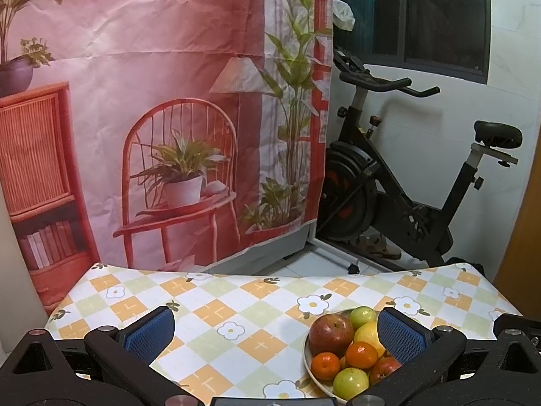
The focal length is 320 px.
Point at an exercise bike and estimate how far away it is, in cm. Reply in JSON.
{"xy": [352, 205], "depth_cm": 148.8}
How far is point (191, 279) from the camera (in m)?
0.614
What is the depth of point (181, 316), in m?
0.513
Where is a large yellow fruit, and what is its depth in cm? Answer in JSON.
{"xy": [366, 334], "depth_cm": 41.7}
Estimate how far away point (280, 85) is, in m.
1.074
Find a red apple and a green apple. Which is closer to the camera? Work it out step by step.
Red apple: at (331, 334), depth ~ 41.5 cm
Green apple: at (350, 382), depth ~ 35.7 cm
Comparison: 35.7 < 41.5
Answer: green apple
